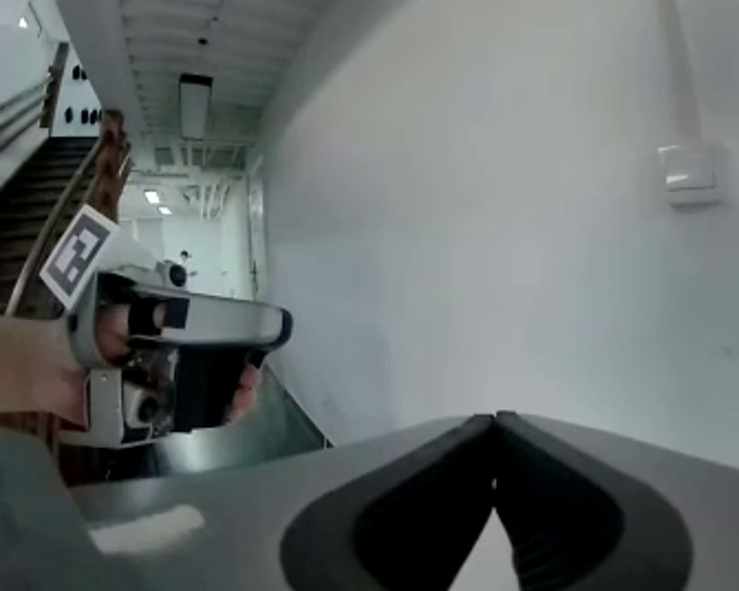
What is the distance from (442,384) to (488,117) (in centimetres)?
71.7

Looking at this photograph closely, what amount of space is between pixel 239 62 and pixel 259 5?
0.737 metres

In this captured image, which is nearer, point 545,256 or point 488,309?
point 545,256

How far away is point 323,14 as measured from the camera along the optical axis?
1584 millimetres

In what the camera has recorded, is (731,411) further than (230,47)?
No

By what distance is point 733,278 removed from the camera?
26.5 centimetres

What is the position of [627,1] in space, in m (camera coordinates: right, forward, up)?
(0.378, 0.301, 0.485)

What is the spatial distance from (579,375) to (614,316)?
0.467ft

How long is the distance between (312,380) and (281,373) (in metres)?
1.050

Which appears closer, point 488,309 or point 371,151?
point 488,309

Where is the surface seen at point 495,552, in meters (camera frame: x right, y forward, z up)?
(0.280, 0.776, -0.718)

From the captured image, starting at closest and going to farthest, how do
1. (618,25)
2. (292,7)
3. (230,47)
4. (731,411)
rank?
(731,411) < (618,25) < (292,7) < (230,47)

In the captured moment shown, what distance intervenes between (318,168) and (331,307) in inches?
26.76

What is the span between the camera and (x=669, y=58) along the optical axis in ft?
0.900

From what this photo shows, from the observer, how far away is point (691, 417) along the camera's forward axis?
34.1cm

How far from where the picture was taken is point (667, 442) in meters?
0.381

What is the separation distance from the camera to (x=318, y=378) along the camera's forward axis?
2.042m

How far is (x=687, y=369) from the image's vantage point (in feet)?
1.123

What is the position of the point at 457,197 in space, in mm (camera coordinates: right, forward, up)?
(204, 764, 237)

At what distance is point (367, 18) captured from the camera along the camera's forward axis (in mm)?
1110

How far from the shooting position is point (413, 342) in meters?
1.036

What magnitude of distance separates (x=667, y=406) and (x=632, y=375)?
7.7 cm

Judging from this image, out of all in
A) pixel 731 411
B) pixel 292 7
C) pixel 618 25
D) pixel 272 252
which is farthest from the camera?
pixel 272 252
